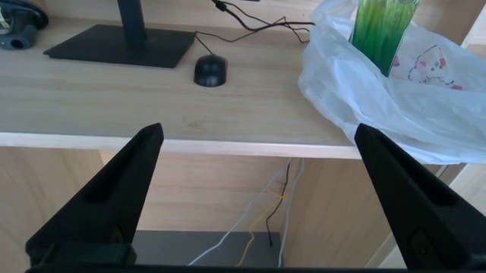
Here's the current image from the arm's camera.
Does a 3 in opening suffice to grasp the black mouse across its width? Write 1 for yes and 0 for no.
Answer:
1
Please report the distance between the lens and the bag. (Unit: inches)
Answer:
Around 8.7 in.
